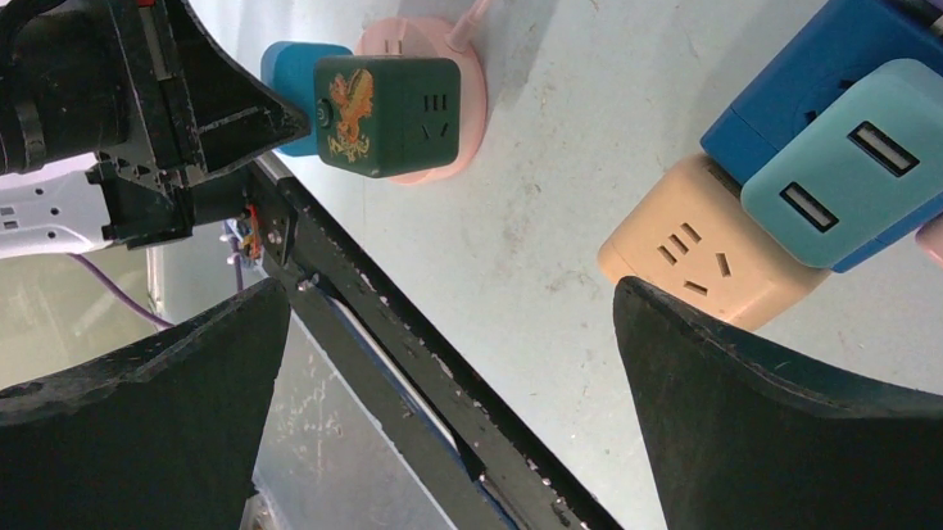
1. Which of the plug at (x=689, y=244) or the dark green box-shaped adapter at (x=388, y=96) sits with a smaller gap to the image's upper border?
the dark green box-shaped adapter
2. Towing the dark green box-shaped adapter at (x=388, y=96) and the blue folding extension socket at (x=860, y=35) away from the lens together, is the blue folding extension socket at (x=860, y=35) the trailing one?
yes
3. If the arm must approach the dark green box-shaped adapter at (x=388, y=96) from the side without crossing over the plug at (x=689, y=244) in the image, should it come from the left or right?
left
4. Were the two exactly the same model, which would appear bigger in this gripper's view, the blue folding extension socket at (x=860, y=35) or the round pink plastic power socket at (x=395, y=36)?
the blue folding extension socket
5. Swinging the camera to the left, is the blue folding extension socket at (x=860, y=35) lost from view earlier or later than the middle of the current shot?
earlier
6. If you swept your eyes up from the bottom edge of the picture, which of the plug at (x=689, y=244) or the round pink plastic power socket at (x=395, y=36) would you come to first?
the plug
